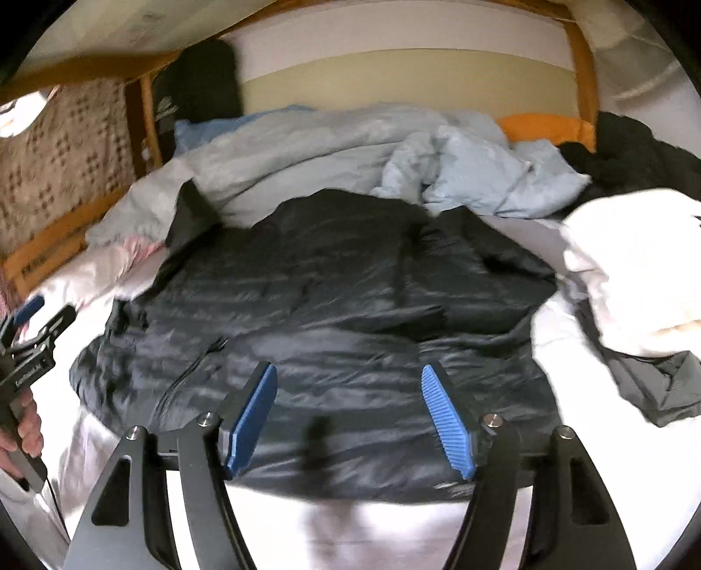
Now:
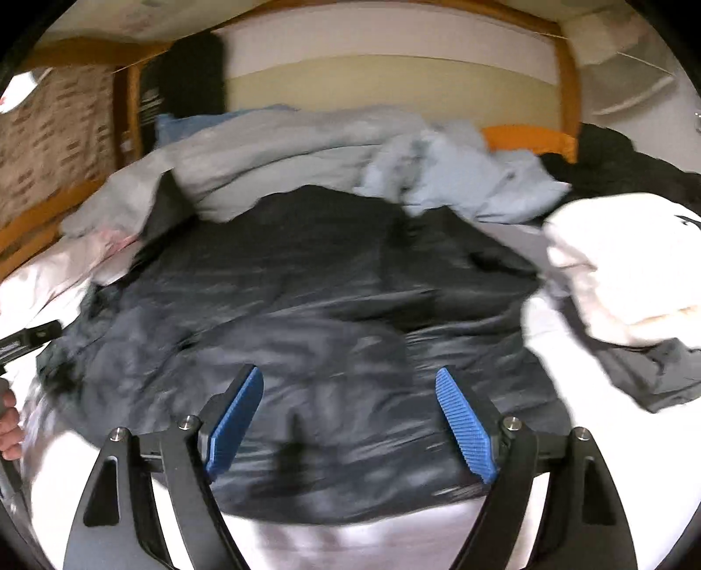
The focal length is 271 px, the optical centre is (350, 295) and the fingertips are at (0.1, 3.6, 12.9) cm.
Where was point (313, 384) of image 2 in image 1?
[330, 391]
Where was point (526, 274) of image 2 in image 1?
[543, 277]
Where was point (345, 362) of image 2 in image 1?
[359, 371]
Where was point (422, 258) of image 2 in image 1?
[437, 264]
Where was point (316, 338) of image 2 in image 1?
[333, 347]
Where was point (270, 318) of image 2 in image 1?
[291, 327]
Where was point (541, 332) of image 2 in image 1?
[553, 339]
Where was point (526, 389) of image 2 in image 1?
[529, 402]
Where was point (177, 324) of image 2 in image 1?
[203, 335]
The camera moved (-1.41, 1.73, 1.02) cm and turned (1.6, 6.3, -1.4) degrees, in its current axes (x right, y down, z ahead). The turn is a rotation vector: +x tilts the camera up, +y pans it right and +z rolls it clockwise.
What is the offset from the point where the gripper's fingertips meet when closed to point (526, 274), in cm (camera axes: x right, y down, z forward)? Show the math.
Same point in image 1: (543, 277)
Lens distortion: too large to triangulate
Estimated depth: about 25.7 cm
Right of the camera: about 19.9 cm
Down from the camera: about -2.4 cm
Offset = (right, down, depth) - fingertips = (19.9, -2.4, 25.7) - (0.1, 3.6, 12.9) = (19.8, -6.0, 12.8) cm
Would the fingertips close on that exact spot? no
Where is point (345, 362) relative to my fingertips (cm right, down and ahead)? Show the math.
Same point in image 1: (359, 371)
Lens distortion: small
With the camera's turn undone = (359, 371) rotated by (-1.6, -6.3, 1.4) degrees = (327, 379)
Shift in x = 327 - 345 = -18 px
Pixels from centre = 327 - 350 = -23 px
Depth = (focal length * move right - pixels from centre * move ahead) / shift = (271 * (-1.41) - (-23) * 1.02) / (-18) = (-382.11 - (-23.46)) / (-18) = -358.65 / (-18) = 19.9 cm
Right of the camera = (x - centre x) * depth / focal length = (345 - 350) * 19.9 / 271 = -0.4 cm
Down from the camera = (y - centre y) * depth / focal length = (362 - 295) * 19.9 / 271 = 4.9 cm
Offset = (right, down, depth) - fingertips = (-0.4, 4.9, 19.9) - (0.1, 3.6, 12.9) = (-0.5, 1.3, 7.0) cm
Would the fingertips close on that exact spot? no
